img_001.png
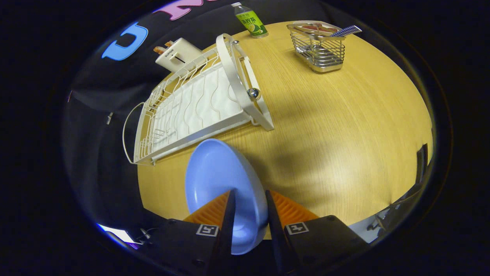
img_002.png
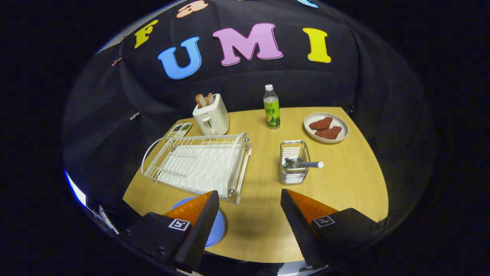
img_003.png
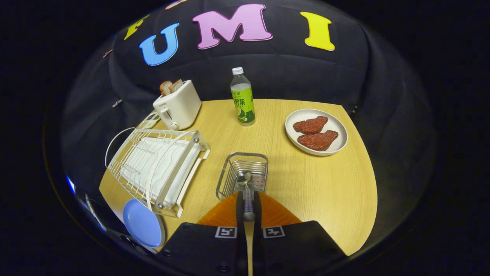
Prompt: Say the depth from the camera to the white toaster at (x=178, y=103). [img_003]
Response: It's roughly 40.1 centimetres from the lens.

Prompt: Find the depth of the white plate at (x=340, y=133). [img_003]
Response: I'd say 32.7 centimetres.

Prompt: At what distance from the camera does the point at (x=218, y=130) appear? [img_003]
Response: 44.6 centimetres from the camera.

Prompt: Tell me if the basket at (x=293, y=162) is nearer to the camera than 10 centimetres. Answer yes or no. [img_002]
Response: no

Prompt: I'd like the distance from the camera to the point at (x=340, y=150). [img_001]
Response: Depth: 14.1 centimetres.

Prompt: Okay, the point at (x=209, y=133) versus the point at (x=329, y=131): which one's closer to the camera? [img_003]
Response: The point at (x=329, y=131) is nearer.

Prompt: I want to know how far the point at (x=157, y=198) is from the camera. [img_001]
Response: It's about 30.5 centimetres away.

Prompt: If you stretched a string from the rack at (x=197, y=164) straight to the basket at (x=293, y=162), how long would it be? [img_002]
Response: My estimate is 34.4 centimetres.

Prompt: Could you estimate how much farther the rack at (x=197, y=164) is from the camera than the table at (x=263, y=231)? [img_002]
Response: Looks like 22.9 centimetres.

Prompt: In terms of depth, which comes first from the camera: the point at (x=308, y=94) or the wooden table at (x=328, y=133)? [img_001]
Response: The wooden table at (x=328, y=133), I think.

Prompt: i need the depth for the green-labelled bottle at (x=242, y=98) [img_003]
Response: Close to 35.9 centimetres.

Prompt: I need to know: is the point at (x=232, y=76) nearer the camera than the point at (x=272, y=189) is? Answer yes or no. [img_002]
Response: no

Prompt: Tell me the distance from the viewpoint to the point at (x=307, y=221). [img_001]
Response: It's 6.2 centimetres away.

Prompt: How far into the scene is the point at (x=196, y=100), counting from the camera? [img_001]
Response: The depth is 29.7 centimetres.

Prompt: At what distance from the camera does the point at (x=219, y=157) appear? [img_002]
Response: Estimated at 47.0 centimetres.

